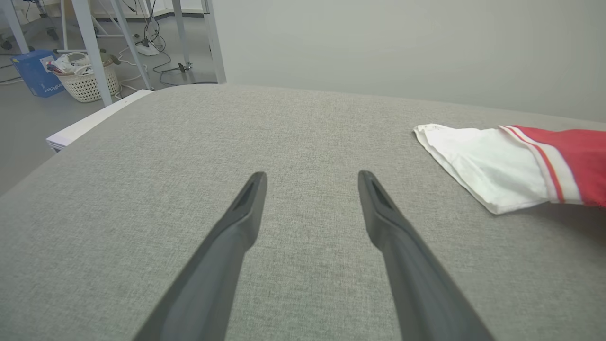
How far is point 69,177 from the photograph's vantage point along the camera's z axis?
0.722 feet

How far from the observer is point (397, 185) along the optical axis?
21.1cm

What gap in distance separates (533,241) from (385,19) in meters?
0.490

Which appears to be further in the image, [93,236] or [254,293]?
[93,236]

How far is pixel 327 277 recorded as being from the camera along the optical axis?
15.3 centimetres

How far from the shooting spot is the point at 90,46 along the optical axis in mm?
773

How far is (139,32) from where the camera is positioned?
1846 millimetres

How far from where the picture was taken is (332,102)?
13.61 inches

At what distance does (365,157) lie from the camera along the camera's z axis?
239 mm

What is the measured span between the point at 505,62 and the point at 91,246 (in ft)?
2.463

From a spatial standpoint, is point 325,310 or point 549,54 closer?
point 325,310

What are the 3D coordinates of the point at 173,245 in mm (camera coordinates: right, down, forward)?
(-95, 60, 167)

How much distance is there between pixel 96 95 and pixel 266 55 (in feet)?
3.275

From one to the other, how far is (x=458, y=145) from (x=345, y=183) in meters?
0.135

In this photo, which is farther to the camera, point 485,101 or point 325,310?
point 485,101

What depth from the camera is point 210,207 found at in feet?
0.627

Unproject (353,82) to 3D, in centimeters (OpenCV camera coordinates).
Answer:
(13.0, -20.8, 59.6)

